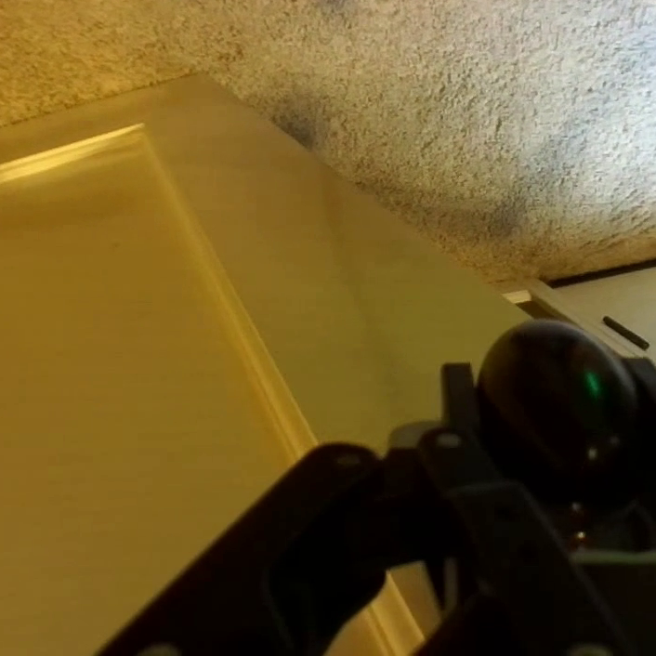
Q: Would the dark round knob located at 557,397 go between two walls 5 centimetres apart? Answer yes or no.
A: yes
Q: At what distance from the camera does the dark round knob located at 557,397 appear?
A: 140 millimetres
